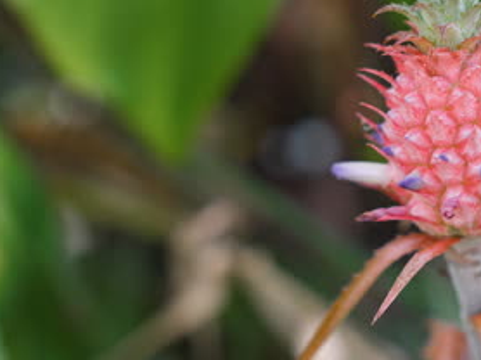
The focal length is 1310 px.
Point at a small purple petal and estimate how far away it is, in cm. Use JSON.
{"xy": [362, 172], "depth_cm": 40.1}
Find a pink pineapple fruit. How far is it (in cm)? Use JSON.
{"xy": [457, 118], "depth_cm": 38.3}
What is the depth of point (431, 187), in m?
0.386
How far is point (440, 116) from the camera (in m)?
0.382
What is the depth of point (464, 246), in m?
0.398
